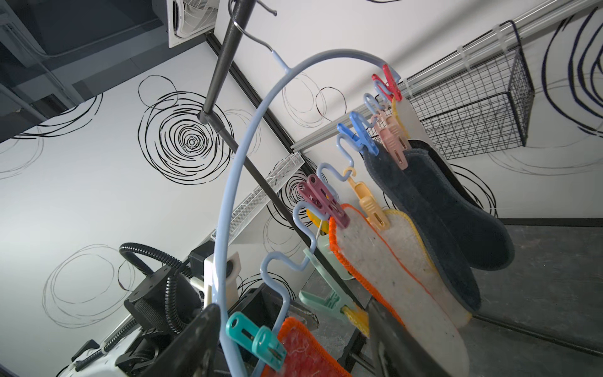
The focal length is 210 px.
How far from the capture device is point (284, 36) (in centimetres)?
63.0

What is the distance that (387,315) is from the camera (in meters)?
0.082

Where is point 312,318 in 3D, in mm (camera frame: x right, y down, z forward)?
(19, 134, 232)

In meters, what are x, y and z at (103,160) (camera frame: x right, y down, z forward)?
(-0.587, -0.079, 0.644)

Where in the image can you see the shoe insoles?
(391, 278)

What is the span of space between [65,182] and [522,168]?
1.177 metres

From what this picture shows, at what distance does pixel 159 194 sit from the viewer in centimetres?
70.6

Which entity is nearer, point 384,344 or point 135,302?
point 384,344

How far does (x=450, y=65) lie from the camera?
1.362 ft

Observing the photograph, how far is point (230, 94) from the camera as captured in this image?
0.863 meters

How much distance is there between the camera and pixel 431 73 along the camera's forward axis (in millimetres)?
441

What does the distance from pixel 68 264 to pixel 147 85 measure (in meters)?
0.557

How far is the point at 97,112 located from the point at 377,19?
825 millimetres

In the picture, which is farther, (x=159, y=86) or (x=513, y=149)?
(x=159, y=86)

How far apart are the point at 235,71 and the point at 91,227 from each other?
0.697 metres

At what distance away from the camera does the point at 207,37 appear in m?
0.825

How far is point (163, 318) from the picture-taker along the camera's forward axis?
25.1cm
